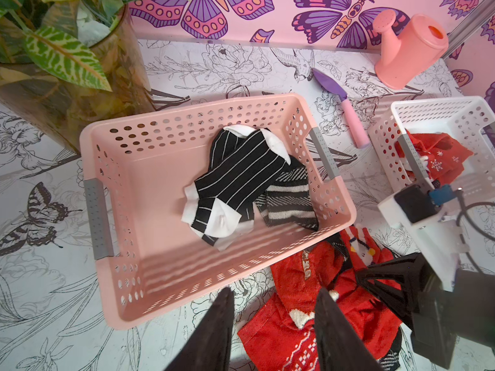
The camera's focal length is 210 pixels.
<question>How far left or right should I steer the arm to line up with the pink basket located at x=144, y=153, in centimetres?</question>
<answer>For the pink basket located at x=144, y=153: 19.5 centimetres to the left.</answer>
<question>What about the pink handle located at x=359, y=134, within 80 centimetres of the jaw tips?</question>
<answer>Yes.</answer>
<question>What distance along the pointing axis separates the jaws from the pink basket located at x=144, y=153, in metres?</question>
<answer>Estimated 0.233 metres.</answer>
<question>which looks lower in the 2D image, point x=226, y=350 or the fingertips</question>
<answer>Point x=226, y=350 is lower in the 2D image.</answer>
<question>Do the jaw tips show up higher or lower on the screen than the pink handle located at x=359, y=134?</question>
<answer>The jaw tips are lower in the shot.</answer>
